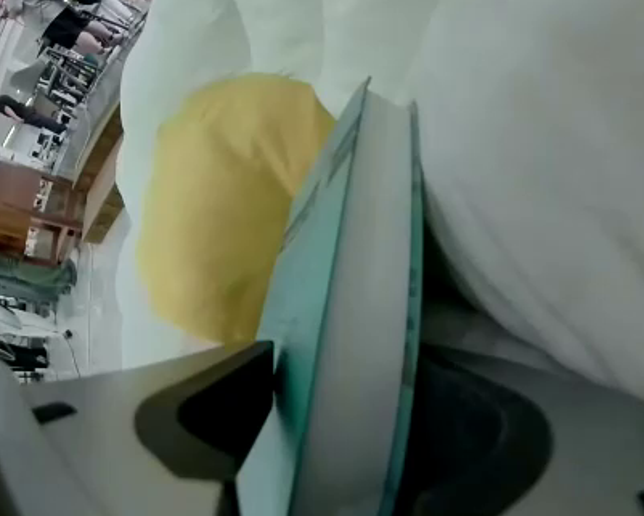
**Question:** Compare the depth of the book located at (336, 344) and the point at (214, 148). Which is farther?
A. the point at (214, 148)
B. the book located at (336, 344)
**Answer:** A. the point at (214, 148)

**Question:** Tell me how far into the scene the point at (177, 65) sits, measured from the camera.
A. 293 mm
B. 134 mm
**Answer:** A. 293 mm

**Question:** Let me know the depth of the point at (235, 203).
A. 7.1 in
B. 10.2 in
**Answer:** B. 10.2 in

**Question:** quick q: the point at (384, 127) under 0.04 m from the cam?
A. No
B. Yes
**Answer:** A. No

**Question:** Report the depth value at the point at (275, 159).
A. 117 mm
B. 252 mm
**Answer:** B. 252 mm

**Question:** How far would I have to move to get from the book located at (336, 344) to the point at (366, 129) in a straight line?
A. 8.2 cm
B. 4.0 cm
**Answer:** A. 8.2 cm

